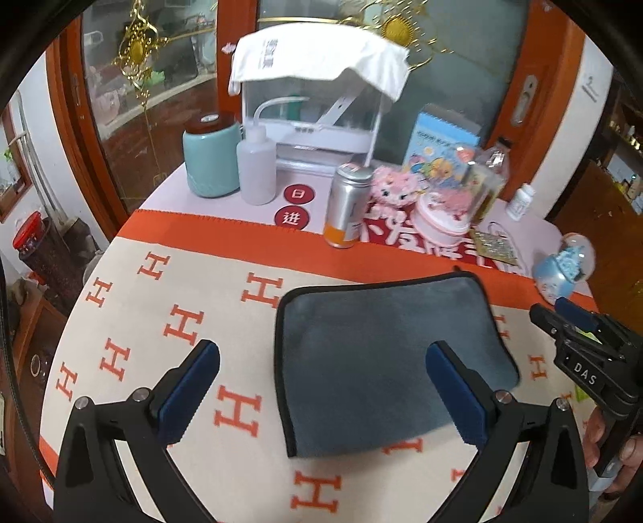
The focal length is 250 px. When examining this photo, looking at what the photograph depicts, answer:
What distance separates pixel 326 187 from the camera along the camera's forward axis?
1.474 feet

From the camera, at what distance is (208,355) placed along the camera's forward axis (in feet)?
0.325

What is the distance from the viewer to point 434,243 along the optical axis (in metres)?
0.384

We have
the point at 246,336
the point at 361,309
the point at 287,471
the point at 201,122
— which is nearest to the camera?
the point at 287,471

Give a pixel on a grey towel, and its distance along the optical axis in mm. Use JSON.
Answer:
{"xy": [373, 354], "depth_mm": 252}

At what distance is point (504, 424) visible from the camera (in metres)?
0.050

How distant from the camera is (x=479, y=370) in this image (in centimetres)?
23.5

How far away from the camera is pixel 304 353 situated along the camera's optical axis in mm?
243

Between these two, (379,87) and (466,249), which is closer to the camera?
(379,87)

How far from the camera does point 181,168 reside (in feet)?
1.494

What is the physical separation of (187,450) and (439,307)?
1.109 feet

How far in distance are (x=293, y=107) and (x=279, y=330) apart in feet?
1.190

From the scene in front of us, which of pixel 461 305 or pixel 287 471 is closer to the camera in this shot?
pixel 287 471

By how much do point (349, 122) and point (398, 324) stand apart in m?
0.335

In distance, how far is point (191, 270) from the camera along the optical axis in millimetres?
302

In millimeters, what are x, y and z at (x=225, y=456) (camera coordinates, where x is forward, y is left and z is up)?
(179, 92, -178)

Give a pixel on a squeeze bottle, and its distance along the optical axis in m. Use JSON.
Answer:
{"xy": [254, 165], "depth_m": 0.338}

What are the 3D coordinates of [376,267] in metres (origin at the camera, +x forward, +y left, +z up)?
(0.339, -0.078, 0.007)

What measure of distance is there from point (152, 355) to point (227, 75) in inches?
21.92

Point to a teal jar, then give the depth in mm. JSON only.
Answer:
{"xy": [211, 156], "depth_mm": 331}
